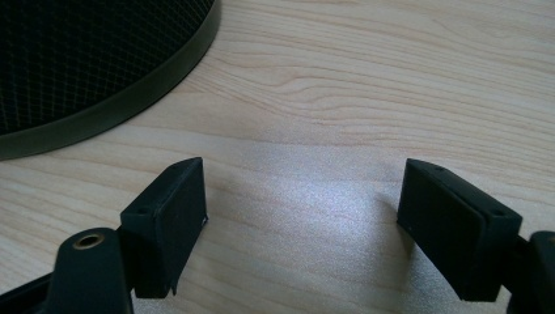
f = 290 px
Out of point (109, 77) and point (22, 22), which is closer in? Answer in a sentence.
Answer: Pretty sure it's point (22, 22).
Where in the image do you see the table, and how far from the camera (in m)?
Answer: (393, 85), 0.137 metres
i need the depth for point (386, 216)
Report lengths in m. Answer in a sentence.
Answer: It's 0.105 metres away.
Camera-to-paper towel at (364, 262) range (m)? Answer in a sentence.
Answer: The camera can't see the paper towel from here.
